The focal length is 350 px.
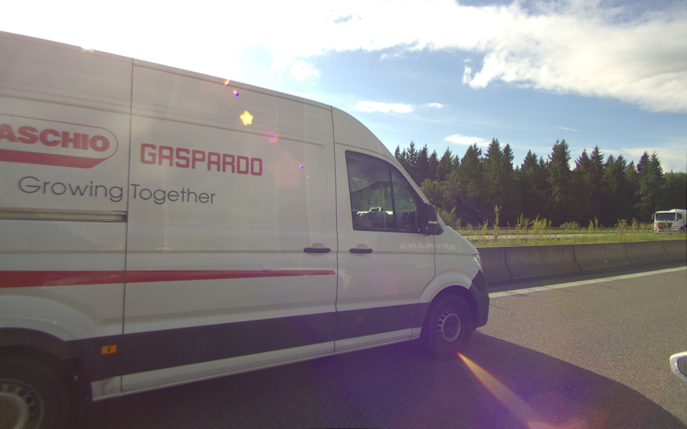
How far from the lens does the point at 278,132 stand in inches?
115

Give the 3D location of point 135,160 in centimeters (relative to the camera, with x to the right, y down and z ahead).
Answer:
(-143, -37, 239)

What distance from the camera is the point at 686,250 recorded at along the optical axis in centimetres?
1629

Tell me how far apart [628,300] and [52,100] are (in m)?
8.92

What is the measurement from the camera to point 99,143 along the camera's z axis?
7.44ft

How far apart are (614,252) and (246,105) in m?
14.9

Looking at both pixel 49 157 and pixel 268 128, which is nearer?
pixel 49 157

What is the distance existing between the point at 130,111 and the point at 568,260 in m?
12.4

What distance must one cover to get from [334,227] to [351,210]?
9.3 inches

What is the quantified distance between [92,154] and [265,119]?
121 centimetres

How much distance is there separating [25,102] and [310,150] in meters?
1.87

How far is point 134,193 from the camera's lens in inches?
93.4

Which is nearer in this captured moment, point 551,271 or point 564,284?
point 564,284

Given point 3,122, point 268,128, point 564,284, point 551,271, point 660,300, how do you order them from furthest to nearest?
point 551,271, point 564,284, point 660,300, point 268,128, point 3,122

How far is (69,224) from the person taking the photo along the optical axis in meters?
2.16

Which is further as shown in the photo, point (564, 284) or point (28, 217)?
point (564, 284)

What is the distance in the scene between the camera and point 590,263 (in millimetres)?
11653

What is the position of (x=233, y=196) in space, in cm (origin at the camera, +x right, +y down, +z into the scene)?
(-85, -15, 268)

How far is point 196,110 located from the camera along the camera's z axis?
8.52 feet

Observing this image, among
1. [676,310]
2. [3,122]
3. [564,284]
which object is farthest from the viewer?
[564,284]

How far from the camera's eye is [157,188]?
7.97 feet

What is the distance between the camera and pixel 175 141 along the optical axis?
8.26ft

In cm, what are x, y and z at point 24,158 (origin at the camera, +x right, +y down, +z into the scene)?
(-189, -33, 207)
